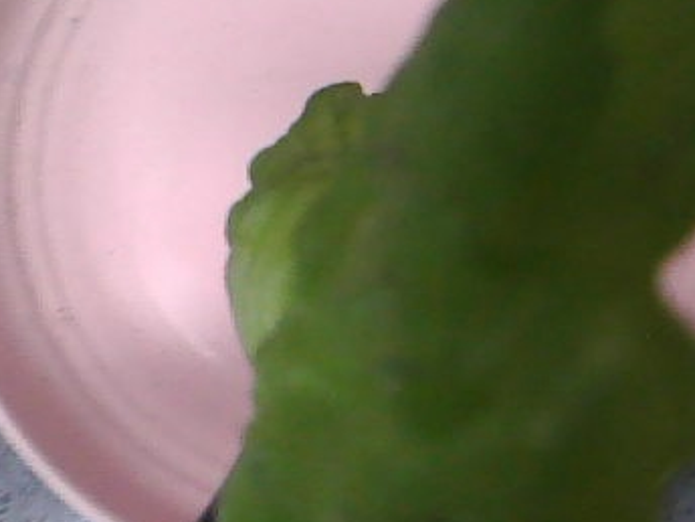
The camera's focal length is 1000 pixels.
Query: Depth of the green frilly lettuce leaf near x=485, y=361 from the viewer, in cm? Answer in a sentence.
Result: The range from the camera to the green frilly lettuce leaf near x=485, y=361 is 6.1 cm.
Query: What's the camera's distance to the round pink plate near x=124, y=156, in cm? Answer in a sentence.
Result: In this image, the depth of the round pink plate near x=124, y=156 is roughly 24.1 cm.
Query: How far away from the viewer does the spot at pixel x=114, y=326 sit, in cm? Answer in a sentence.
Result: The depth of the spot at pixel x=114, y=326 is 23.5 cm.
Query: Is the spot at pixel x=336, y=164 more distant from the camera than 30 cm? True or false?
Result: false
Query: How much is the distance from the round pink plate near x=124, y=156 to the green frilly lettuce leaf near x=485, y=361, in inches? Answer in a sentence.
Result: The direct distance between the round pink plate near x=124, y=156 and the green frilly lettuce leaf near x=485, y=361 works out to 7.6 in.
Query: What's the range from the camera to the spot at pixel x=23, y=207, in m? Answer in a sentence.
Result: The spot at pixel x=23, y=207 sits 0.233 m from the camera.
